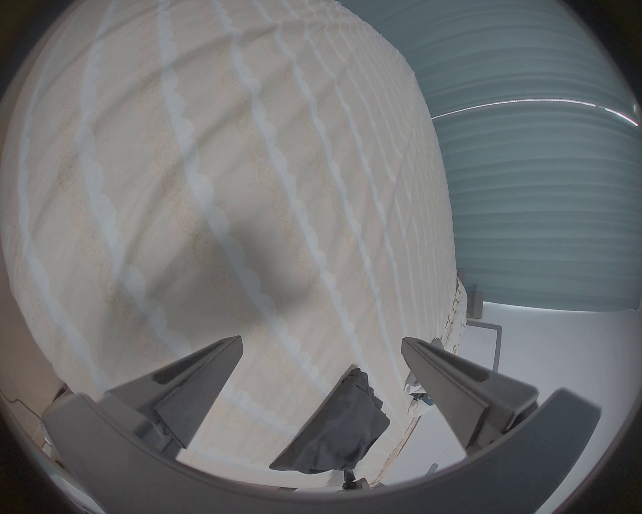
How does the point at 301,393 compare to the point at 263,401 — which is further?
the point at 301,393

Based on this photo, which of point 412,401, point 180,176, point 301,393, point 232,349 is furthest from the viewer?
point 412,401

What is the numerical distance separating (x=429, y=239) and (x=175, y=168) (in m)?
0.61

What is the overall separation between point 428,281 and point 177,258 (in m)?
0.62

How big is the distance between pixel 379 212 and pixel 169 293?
0.940 ft

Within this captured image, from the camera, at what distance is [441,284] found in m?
0.70

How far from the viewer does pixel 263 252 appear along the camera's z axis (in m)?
0.15

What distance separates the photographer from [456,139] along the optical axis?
34.56 inches

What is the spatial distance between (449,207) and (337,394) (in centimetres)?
109.2

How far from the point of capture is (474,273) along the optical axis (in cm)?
129.1

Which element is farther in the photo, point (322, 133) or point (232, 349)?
point (322, 133)

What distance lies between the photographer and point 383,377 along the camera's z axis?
1.089 feet

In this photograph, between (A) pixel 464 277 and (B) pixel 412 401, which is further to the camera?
(A) pixel 464 277

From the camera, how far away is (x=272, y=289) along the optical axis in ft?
0.51

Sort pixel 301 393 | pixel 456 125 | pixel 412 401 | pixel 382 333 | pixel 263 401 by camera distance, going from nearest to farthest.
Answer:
pixel 263 401 < pixel 301 393 < pixel 382 333 < pixel 412 401 < pixel 456 125

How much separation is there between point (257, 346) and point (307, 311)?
0.209 feet

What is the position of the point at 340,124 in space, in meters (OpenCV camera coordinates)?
(0.028, -0.183, 0.204)

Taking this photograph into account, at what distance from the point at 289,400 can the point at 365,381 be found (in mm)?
125

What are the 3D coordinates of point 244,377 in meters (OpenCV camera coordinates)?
(-0.070, 0.113, 0.135)

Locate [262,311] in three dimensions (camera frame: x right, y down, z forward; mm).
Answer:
(-52, 49, 149)

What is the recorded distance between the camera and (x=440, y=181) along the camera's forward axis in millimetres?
690

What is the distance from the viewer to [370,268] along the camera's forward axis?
260mm

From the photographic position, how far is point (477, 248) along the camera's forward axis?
3.839ft
